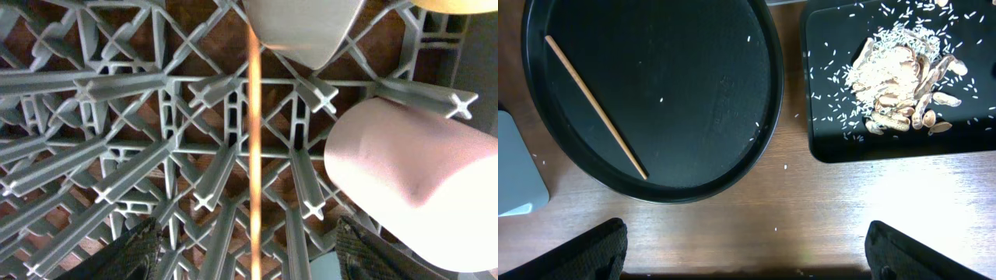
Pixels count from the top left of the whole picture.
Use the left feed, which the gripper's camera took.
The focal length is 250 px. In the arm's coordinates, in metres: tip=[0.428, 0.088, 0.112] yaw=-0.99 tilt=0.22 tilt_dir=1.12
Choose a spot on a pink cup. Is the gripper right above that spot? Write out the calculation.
Pink cup: at (404, 171)
Where the gripper would land: (263, 148)
Gap right in the picture: about 0.065 m
Gap up in the picture: about 0.017 m, after correcting for the viewing angle (in raw pixels, the point is below the landing spot)
Picture right, in the arm's axes = (cos(yaw), sin(yaw)) = (cos(-0.99), sin(-0.99)) = (0.549, -0.836)
Picture up, in the arm's axes = (-sin(yaw), cos(yaw)) = (0.836, 0.549)
Move = gap right * picture right + gap up * picture up = 0.065 * (0.549, -0.836) + 0.017 * (0.836, 0.549) = (0.050, -0.045) m
New position = tip + move = (0.428, 0.088) + (0.050, -0.045) = (0.478, 0.043) m
Length of the move = sqrt(0.050^2 + (-0.045)^2) = 0.067 m
Lined up (within 0.02 m)? 0.067 >= 0.02, so no
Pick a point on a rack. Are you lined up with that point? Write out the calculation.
Rack: at (194, 155)
Where the gripper would land: (263, 148)
Gap right in the picture: about -0.057 m
Gap up in the picture: about -0.010 m
Picture right, in the arm's axes = (cos(yaw), sin(yaw)) = (cos(-0.99), sin(-0.99)) = (0.549, -0.836)
Picture up, in the arm's axes = (-sin(yaw), cos(yaw)) = (0.836, 0.549)
Move = gap right * picture right + gap up * picture up = -0.057 * (0.549, -0.836) + (-0.010) * (0.836, 0.549) = (-0.040, 0.042) m
New position = tip + move = (0.428, 0.088) + (-0.040, 0.042) = (0.388, 0.130) m
Length of the move = sqrt((-0.040)^2 + 0.042^2) = 0.058 m
Lined up (within 0.02 m)? 0.058 >= 0.02, so no
